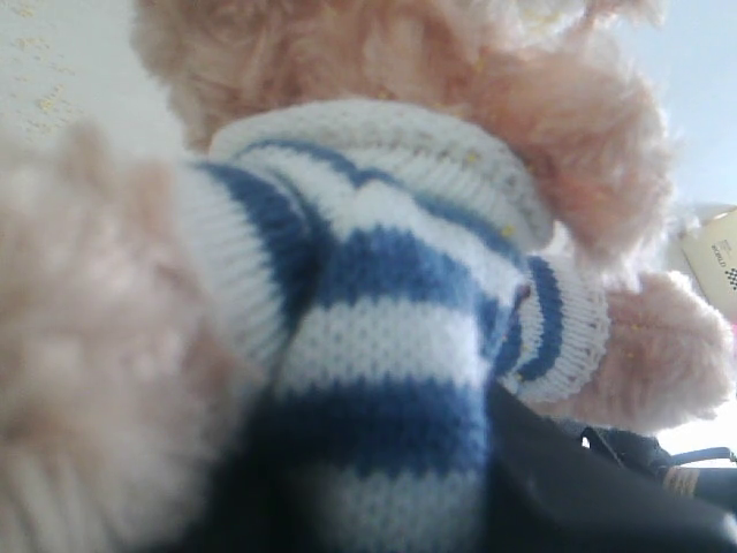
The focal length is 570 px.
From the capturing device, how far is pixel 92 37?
0.363m

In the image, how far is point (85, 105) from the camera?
33.5 cm

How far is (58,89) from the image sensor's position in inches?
12.87

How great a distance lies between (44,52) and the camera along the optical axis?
33.2cm

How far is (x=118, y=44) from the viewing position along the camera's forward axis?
376 millimetres

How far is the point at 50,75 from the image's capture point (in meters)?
0.327

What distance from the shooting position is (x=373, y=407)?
69 millimetres
